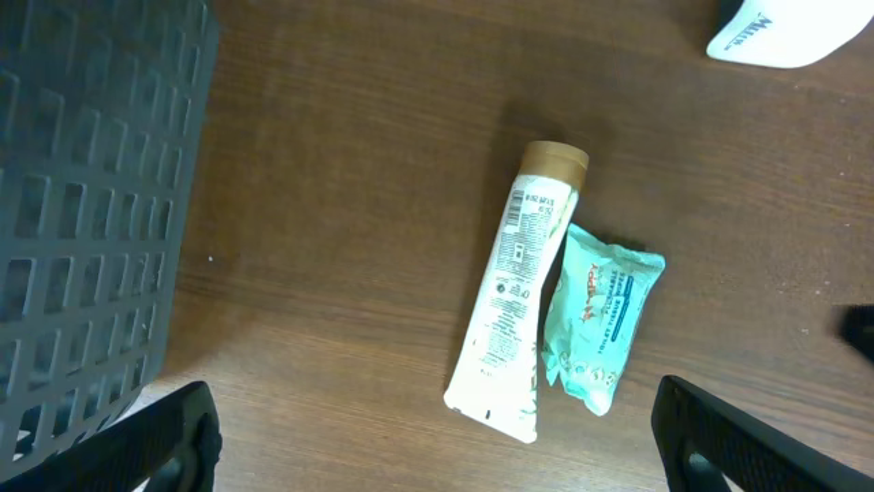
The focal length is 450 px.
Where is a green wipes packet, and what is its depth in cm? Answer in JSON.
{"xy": [611, 274], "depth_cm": 32.0}
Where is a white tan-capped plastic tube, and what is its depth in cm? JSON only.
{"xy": [493, 384], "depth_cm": 32.4}
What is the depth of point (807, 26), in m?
0.312
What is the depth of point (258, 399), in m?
0.352
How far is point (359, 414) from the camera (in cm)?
35.4
